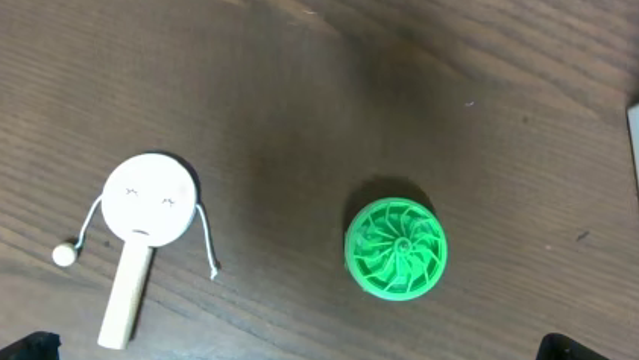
What distance separates the surface at (491, 105) from the surface at (246, 88), in centimetres? Tell me briefly. Roughly 14.4 centimetres in a straight line.
What is the distance between the camera and the surface at (491, 105), in centimetres? Tell me briefly. It's roughly 29.7 centimetres from the lens.
Work out how far the surface at (246, 88) is from the camera's viewpoint. I need it in centimetres. Tell me briefly. 28.6 centimetres, roughly.
Give me the direct distance from the surface at (32, 125) to the surface at (182, 186). I need it in centimetres. Tell me briefly. They're about 9.6 centimetres apart.
please estimate depth for the surface at (460, 354)
I need it in centimetres. Tell me briefly. Roughly 26.8 centimetres.
For this image, determine the depth of the surface at (32, 125). I need it in centimetres. Tell me briefly. Somewhere near 27.0 centimetres.
